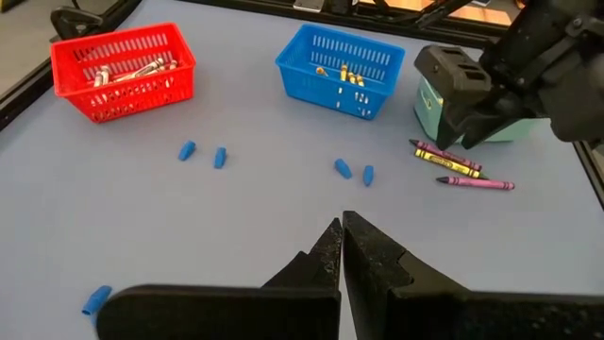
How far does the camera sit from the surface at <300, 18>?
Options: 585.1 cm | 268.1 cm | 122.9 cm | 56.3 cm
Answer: 56.3 cm
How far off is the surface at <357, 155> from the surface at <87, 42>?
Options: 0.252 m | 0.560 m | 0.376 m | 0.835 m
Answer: 0.376 m
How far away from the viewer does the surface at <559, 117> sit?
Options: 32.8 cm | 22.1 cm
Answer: 22.1 cm
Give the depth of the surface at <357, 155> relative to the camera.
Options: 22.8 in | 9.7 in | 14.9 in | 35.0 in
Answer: 14.9 in
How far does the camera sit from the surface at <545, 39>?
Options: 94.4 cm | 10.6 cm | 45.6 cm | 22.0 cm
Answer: 22.0 cm
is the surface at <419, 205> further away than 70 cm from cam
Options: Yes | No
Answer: No
